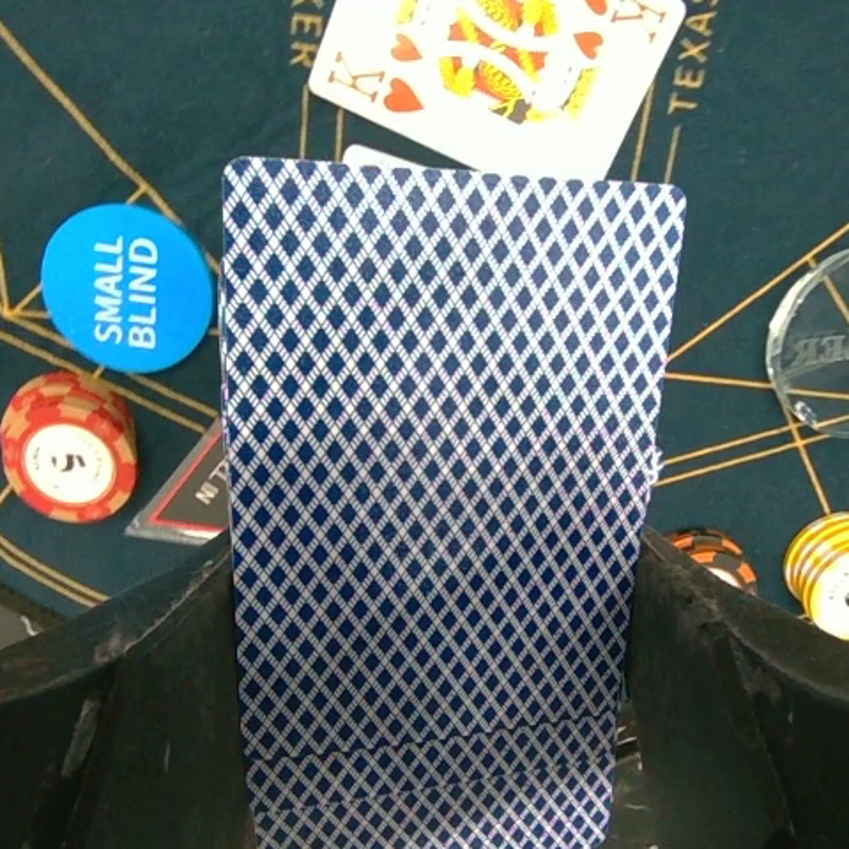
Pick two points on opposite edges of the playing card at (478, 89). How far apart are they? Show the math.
Real size ~ 9.4 cm
Edges: (312, 89), (646, 89)
Size in the image = 646 - 312 = 334 px
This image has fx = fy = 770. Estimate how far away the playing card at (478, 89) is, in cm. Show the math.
Distance = focal length * real size / size in the image = 770 * 9.4 / 334 = 21.7 cm
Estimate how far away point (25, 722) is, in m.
0.060
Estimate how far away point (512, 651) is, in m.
0.118
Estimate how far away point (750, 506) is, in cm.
27.3
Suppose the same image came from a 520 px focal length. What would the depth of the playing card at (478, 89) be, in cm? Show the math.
Distance = focal length * real size / size in the image = 520 * 9.4 / 334 = 14.6 cm
